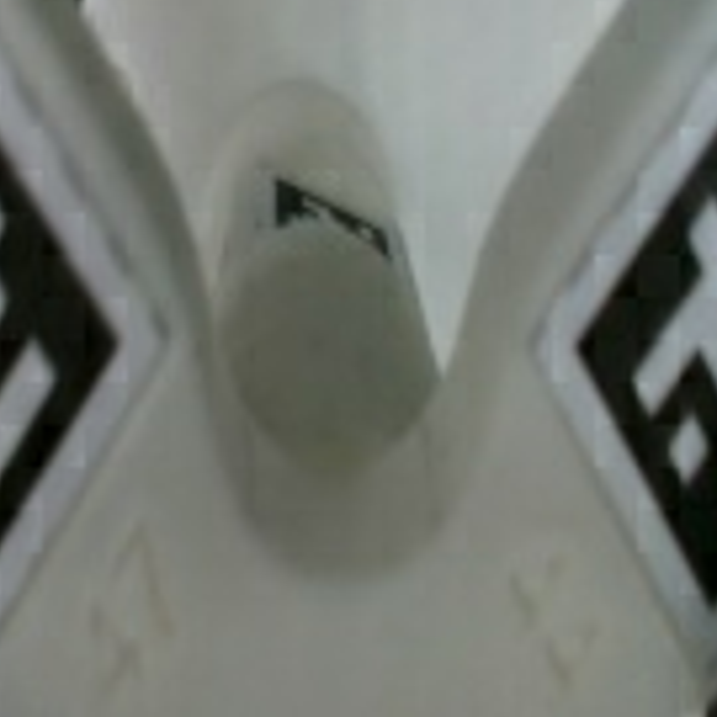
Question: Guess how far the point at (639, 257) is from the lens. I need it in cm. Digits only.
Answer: 5.6

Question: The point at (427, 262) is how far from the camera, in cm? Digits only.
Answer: 18.4

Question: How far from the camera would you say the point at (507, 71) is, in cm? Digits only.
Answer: 17.6

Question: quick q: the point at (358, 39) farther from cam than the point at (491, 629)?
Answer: Yes.

